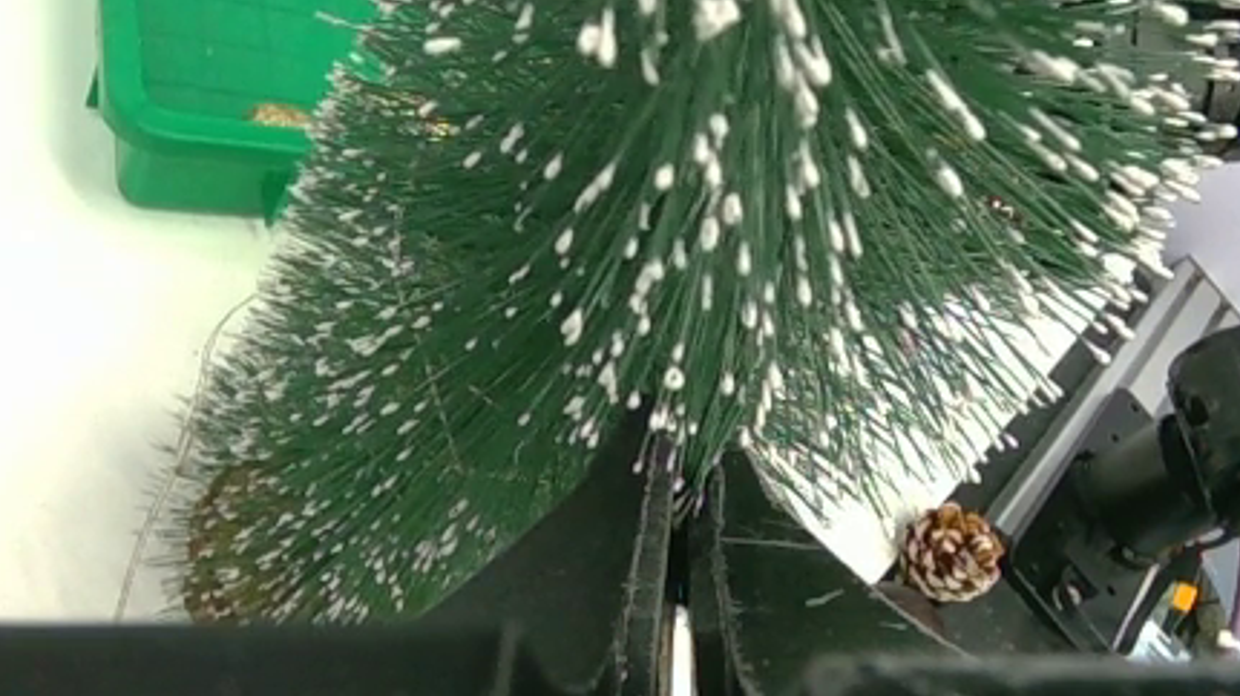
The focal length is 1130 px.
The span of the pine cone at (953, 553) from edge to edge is 4.8 centimetres.
